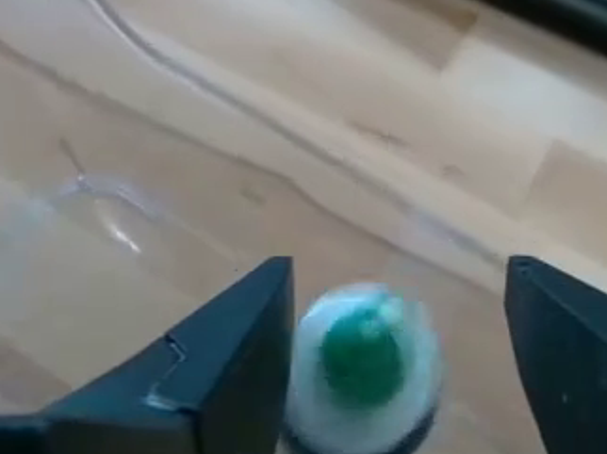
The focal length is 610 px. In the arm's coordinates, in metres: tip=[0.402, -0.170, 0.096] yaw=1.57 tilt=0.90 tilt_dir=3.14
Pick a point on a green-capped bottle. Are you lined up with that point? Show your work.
Green-capped bottle: pixel (362, 362)
Where the gripper would land, going straight down: (386, 408)
Offset right in the image ≈ -0.009 m
Offset up in the image ≈ -0.012 m, ignoring height (the point only appears above the landing spot because of the viewpoint)
Image right, in the arm's axes = (cos(yaw), sin(yaw)) = (cos(1.57), sin(1.57)) = (0.001, 1.000)
Image up, in the arm's axes = (-sin(yaw), cos(yaw)) = (-1.000, 0.001)
Move = offset right * image right + offset up * image up = -0.009 * (0.001, 1.000) + (-0.012) * (-1.000, 0.001) = (0.012, -0.009) m
New position = tip + move = (0.402, -0.170) + (0.012, -0.009) = (0.414, -0.179) m
Length of the move = sqrt(0.012^2 + (-0.009)^2) = 0.015 m
Lined up (within 0.02 m)? 0.015 < 0.02, so yes
